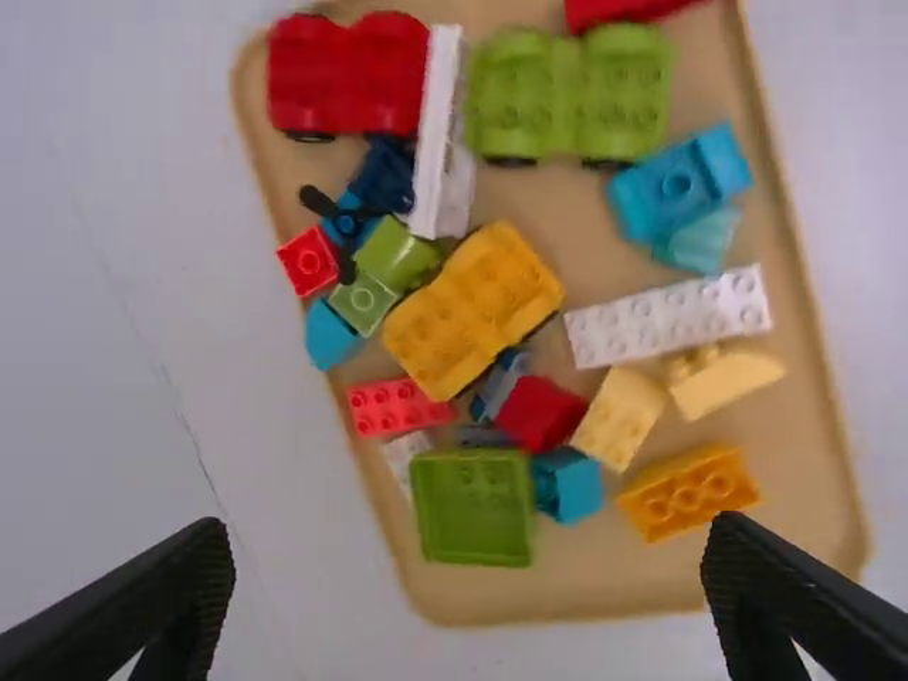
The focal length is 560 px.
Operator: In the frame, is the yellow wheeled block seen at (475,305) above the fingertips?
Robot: Yes.
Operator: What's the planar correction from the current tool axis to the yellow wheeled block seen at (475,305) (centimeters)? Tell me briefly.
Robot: Go 0.5 centimeters right and 3.9 centimeters down.
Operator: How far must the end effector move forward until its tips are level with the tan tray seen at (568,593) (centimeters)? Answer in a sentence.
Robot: Only counting the approach direction, the tan tray seen at (568,593) is forward of the fingertip plane by 16.8 centimeters.
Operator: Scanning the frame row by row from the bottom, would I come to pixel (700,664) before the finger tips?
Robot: Yes.
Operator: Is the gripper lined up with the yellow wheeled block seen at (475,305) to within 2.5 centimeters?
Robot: No
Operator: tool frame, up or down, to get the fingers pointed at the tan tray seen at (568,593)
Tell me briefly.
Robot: Move the gripper down.
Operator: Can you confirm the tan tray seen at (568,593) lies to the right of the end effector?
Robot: Yes
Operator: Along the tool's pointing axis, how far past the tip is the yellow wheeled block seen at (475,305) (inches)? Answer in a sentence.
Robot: The gripper's remaining advance to be level with the yellow wheeled block seen at (475,305) is 8.1 inches.
